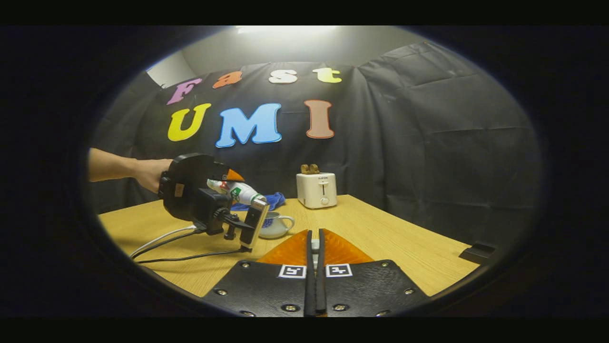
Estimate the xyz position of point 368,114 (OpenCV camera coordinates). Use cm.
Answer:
(37.7, -41.1, 78.5)

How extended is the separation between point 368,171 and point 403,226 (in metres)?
0.504

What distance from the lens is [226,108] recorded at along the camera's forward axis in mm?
727

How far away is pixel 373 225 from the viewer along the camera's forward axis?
35.6 cm

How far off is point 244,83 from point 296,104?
0.439 metres

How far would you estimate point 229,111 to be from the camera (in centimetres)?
72.3

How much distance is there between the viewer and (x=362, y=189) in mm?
793

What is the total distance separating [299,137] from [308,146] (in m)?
0.069

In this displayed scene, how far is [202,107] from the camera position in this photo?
0.702 meters

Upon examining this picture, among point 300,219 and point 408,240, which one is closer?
point 408,240

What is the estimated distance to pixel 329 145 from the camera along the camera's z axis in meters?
0.800

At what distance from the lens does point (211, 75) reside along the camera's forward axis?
0.773 meters

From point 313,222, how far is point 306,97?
2.543 ft

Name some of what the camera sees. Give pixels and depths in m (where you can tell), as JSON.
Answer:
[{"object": "black block", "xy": [478, 250]}, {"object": "teapot lid", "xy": [314, 244], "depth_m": 0.108}, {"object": "white toaster", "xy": [316, 190], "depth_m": 0.562}, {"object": "bottle", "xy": [235, 190]}]

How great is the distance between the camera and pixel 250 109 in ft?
2.434

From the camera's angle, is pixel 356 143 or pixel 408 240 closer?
pixel 408 240

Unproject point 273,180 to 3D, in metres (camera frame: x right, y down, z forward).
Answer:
(-0.160, 0.031, 0.756)

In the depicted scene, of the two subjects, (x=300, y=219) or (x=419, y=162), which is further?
(x=419, y=162)
